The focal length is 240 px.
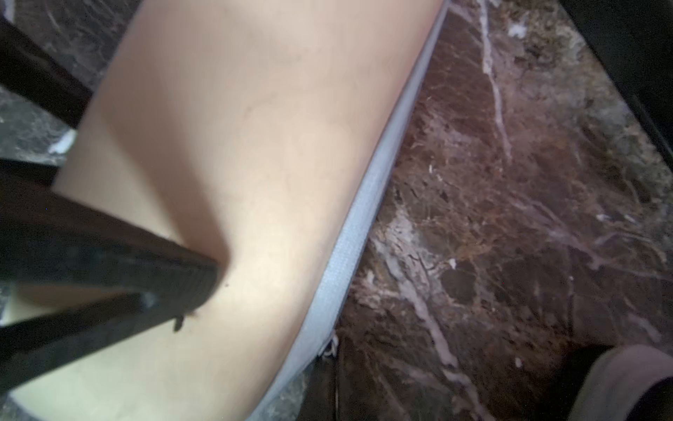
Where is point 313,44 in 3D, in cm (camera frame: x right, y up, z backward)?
(-0.6, 4.9, -7.2)

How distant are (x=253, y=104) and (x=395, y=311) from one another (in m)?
0.091

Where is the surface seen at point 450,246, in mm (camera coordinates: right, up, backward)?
(52, -12, -105)

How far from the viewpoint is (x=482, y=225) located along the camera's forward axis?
0.106 m

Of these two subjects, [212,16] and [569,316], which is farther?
[569,316]

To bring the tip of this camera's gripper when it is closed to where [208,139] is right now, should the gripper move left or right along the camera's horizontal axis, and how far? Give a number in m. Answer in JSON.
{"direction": "left", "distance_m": 0.037}

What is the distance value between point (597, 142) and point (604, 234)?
40 mm

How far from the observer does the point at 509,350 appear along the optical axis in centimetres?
10.1

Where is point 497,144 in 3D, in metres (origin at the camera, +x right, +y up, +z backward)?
(0.077, 0.032, -0.111)

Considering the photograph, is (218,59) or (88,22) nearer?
(218,59)

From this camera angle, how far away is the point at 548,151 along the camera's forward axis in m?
0.110

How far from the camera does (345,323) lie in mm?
101

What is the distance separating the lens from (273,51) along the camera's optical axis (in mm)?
71

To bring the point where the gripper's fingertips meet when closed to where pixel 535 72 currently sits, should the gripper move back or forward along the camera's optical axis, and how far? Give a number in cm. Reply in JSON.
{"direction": "forward", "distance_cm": 1.9}

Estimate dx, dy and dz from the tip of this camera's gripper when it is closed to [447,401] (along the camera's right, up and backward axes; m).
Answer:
(0.047, -0.021, -0.003)

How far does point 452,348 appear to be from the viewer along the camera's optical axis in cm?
10.1

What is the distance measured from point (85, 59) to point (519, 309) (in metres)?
0.227

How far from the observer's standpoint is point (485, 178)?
10.9 centimetres

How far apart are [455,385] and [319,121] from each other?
112mm

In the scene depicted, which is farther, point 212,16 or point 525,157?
point 525,157

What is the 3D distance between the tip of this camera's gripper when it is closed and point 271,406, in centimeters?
3.4

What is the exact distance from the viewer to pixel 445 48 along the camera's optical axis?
11.5cm

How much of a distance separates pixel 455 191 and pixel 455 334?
0.059 metres

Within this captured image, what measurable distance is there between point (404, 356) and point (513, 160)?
0.097 meters

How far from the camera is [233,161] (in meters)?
0.068
